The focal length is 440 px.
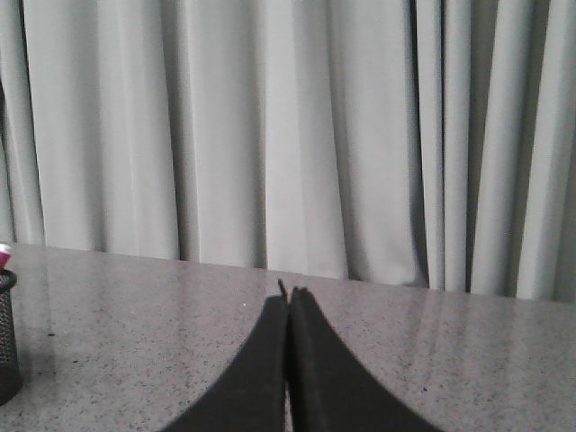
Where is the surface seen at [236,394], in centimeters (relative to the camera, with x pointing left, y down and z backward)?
(0.9, 3.0, -7.0)

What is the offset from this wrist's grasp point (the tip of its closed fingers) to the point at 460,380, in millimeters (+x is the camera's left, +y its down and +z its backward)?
(-148, 121, -275)

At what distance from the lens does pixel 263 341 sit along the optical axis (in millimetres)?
87

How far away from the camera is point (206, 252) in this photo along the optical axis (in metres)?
0.716

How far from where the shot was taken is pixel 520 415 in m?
0.344

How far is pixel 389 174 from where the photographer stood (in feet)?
2.076

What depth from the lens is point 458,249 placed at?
1.980 ft

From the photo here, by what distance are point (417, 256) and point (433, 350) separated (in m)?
0.217

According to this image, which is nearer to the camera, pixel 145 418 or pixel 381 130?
pixel 145 418

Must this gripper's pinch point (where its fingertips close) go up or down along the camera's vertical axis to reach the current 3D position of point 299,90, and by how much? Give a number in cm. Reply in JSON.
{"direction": "up", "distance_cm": 19.3}

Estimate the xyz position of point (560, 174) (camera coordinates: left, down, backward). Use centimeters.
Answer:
(-33.2, -4.0, -55.0)

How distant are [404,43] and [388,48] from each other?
0.075 feet

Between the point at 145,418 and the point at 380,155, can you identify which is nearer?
the point at 145,418

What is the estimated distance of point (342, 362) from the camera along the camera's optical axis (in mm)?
80

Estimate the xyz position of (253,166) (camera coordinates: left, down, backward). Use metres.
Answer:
(0.060, -0.062, -0.692)

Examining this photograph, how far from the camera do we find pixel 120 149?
771 mm

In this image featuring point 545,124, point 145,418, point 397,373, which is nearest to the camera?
point 145,418

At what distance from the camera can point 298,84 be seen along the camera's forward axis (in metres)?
0.609

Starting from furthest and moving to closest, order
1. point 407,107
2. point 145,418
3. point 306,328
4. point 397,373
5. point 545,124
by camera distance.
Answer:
point 407,107
point 545,124
point 397,373
point 145,418
point 306,328

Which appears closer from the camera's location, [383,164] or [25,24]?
[383,164]

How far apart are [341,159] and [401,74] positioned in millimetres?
142

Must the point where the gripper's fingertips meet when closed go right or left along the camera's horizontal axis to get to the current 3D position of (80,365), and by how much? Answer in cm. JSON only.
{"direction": "left", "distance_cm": 19.6}

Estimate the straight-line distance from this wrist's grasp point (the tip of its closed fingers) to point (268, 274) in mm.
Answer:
545

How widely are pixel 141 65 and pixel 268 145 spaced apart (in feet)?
0.765

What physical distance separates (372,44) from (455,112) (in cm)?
14.8

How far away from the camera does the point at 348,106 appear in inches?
25.12

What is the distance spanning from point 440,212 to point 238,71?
358 mm
